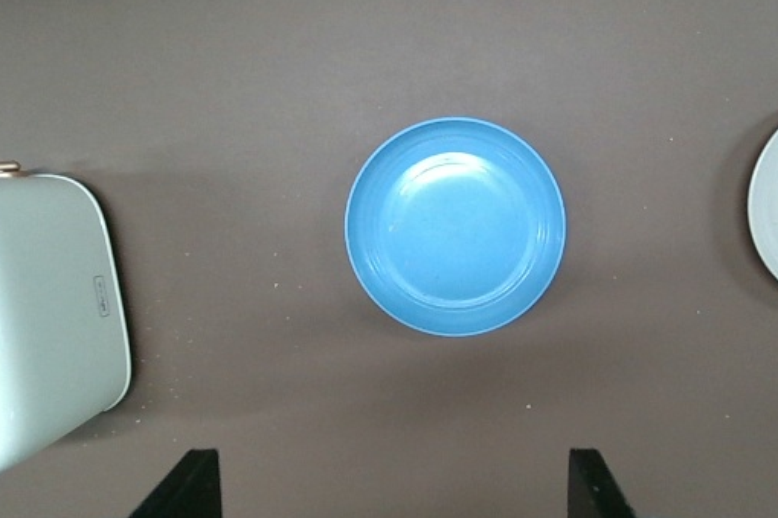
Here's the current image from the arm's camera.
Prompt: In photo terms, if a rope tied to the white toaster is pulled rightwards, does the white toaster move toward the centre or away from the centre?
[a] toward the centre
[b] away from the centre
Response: a

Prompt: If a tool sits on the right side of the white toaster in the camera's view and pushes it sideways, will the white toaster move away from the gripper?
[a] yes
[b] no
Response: a

